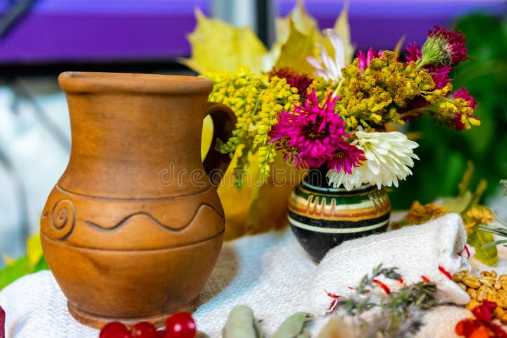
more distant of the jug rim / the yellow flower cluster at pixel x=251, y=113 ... the yellow flower cluster
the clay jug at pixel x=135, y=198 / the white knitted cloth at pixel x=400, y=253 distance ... 6.1 inches
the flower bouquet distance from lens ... 18.1 inches
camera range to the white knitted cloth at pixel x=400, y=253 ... 17.1 inches
